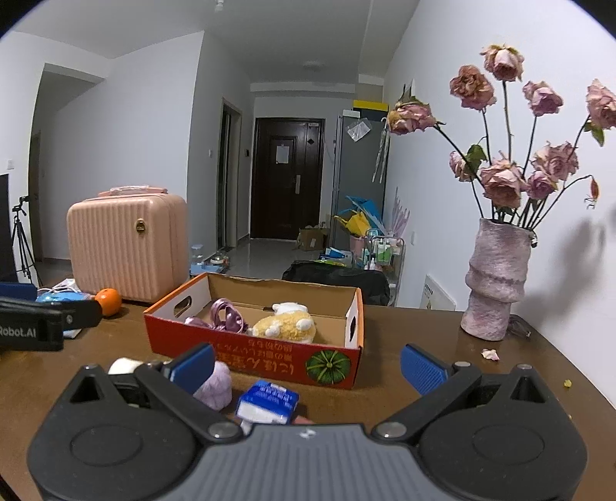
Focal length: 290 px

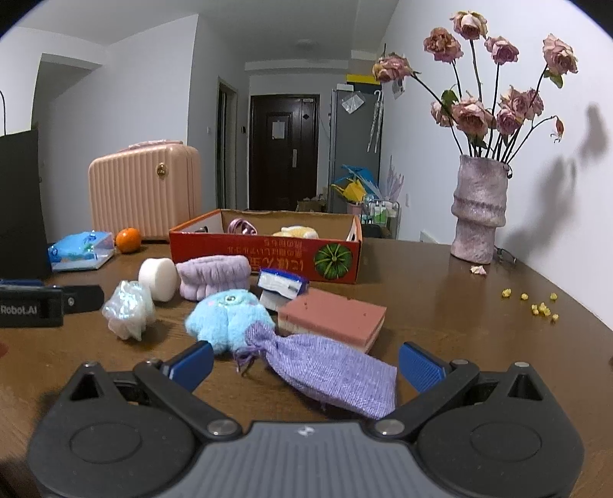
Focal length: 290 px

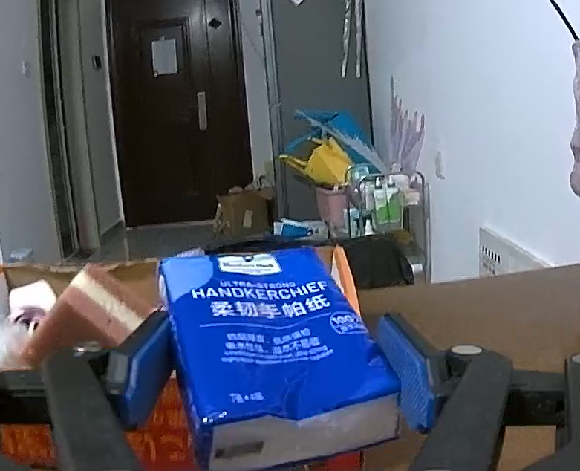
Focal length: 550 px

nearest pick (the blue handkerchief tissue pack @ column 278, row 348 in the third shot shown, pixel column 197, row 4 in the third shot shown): The blue handkerchief tissue pack @ column 278, row 348 in the third shot shown
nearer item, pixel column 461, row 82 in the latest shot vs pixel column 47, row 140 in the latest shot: Pixel column 461, row 82 in the latest shot
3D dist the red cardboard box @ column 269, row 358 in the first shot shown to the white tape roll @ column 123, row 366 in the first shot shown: 19.1cm
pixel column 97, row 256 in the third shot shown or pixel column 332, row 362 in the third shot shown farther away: Pixel column 97, row 256 in the third shot shown
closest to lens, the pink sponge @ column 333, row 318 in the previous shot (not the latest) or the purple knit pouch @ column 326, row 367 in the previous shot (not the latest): The purple knit pouch
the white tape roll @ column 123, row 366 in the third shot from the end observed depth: 27.8cm
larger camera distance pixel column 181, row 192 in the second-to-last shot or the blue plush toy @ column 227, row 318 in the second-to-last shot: Pixel column 181, row 192 in the second-to-last shot
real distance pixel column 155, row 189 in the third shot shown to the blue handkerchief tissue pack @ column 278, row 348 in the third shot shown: 479.9cm
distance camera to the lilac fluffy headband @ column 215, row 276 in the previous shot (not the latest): 35.5cm
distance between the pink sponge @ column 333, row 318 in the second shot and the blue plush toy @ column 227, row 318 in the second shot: 10.7cm
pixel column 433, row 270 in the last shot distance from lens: 197.3cm
